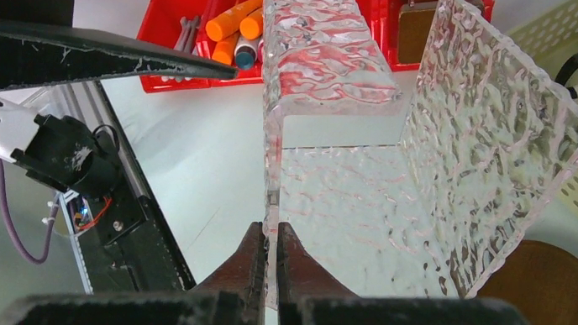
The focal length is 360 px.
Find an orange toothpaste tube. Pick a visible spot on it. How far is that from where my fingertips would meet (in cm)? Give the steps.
Where the fingertips would meet: at (271, 227), depth ≈ 14.9 cm
Orange toothpaste tube: at (250, 24), depth ≈ 47.5 cm
Ahead = object depth − fingertip depth = 47.5 − 14.9 = 32.6 cm
Right of the fingertips ≈ -2.8 cm
Down from the fingertips ≈ -22.9 cm
Total distance = √(ahead² + right² + down²) = √(32.6² + (-2.8)² + (-22.9)²) = 39.9 cm
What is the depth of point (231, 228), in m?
0.467
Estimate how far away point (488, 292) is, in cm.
33.1
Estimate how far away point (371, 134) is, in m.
0.463
